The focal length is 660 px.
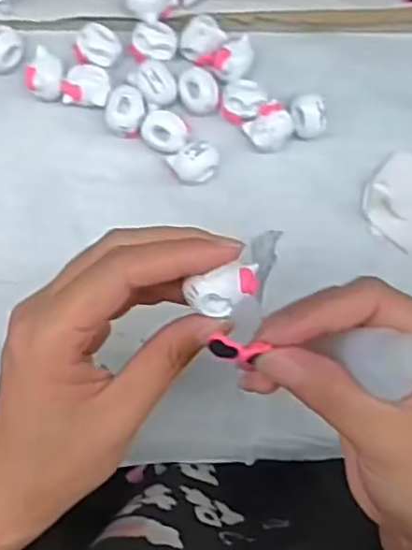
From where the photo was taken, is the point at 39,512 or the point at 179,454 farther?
the point at 179,454

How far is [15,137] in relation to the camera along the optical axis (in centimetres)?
36.7

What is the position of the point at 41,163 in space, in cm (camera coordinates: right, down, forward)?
(-9.2, -6.2, 36.8)

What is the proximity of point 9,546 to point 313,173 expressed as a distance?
0.252 metres

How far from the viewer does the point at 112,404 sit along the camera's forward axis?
224 millimetres

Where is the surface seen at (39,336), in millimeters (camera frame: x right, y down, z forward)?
(-53, 20, 208)

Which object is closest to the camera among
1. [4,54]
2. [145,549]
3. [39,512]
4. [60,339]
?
[60,339]

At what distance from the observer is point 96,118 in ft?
1.212

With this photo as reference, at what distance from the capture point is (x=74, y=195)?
1.207 feet

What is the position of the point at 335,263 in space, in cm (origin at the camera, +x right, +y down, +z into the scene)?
(7.5, -0.6, 37.8)

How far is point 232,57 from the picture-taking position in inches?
14.39

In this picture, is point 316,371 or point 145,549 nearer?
point 316,371

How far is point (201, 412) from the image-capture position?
0.370 m

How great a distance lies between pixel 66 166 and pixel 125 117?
44 mm

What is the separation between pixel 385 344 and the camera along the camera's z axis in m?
0.211

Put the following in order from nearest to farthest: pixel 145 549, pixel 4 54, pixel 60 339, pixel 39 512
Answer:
pixel 60 339
pixel 39 512
pixel 145 549
pixel 4 54

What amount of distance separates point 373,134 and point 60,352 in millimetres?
250

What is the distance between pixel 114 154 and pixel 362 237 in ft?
0.487

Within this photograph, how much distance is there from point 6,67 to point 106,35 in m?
0.058

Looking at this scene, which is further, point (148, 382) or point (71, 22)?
point (71, 22)

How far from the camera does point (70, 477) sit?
227 mm

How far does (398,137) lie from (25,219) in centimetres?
21.9

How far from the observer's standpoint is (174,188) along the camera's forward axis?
14.57 inches
